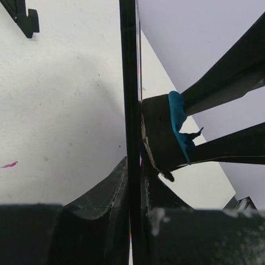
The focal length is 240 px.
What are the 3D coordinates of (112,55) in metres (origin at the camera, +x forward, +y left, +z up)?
(0.526, 0.042, 0.169)

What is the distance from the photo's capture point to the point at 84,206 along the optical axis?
0.252 ft

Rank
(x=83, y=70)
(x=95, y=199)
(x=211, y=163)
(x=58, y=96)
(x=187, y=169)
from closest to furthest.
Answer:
(x=95, y=199) < (x=58, y=96) < (x=83, y=70) < (x=187, y=169) < (x=211, y=163)

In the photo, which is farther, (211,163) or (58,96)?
(211,163)

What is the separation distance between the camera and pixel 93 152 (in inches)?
13.18

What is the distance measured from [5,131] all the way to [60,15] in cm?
29.7

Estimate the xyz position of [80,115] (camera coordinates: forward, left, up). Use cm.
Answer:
(35.7, 7.5, 2.5)

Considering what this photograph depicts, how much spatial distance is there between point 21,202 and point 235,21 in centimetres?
65.2

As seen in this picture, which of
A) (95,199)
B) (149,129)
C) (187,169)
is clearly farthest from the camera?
(187,169)

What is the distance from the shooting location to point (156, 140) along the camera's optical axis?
0.365ft

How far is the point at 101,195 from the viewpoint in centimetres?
8.8

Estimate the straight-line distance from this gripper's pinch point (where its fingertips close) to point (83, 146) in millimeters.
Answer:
192

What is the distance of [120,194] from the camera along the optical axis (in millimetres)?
91

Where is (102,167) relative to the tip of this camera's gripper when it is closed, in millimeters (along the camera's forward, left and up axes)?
(184, 44, -29)

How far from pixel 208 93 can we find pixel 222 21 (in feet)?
2.046

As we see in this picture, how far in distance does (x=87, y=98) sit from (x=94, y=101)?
0.014 m

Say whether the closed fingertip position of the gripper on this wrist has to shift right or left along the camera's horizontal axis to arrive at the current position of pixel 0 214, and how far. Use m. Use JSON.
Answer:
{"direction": "left", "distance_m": 0.022}

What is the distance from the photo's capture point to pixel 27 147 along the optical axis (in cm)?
27.0

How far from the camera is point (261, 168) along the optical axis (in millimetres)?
615

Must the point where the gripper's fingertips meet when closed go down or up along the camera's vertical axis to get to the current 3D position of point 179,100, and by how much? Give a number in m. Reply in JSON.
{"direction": "up", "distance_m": 0.036}

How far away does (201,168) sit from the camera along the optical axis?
0.548 meters

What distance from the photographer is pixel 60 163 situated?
11.39 inches

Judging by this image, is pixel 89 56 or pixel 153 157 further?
pixel 89 56

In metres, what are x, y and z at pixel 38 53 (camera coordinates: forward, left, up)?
(0.362, 0.139, 0.117)

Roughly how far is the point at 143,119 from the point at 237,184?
2.045 ft

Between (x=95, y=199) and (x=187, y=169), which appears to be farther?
(x=187, y=169)
